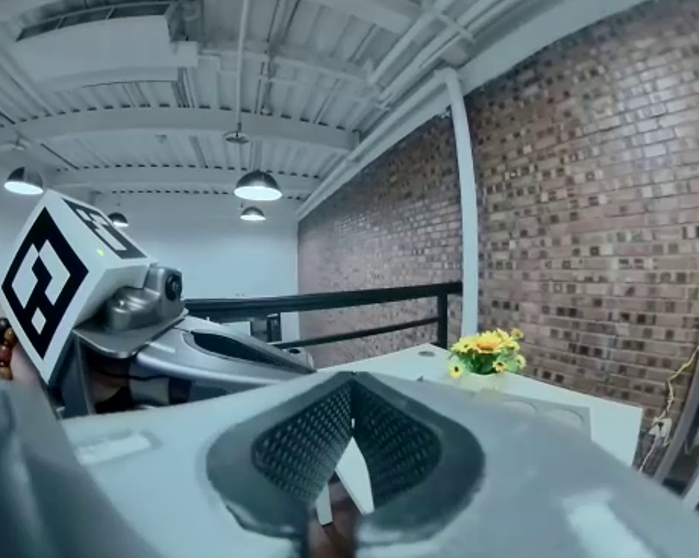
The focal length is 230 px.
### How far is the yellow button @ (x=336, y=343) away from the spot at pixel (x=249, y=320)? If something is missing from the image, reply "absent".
absent

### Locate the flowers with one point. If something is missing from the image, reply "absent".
(x=487, y=351)

